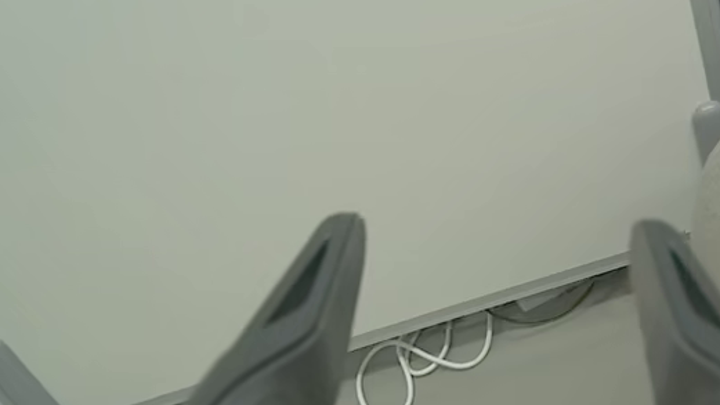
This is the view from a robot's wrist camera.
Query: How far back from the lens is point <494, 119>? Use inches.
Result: Close to 29.0 in.
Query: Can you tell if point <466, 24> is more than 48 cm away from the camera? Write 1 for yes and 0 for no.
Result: 1
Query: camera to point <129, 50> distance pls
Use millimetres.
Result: 761 mm, roughly.
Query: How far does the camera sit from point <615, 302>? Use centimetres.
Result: That's 83.8 cm.
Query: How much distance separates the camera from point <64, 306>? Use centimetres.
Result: It's roughly 93.6 cm from the lens.
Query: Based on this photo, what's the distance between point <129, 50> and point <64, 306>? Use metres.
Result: About 0.364 m.
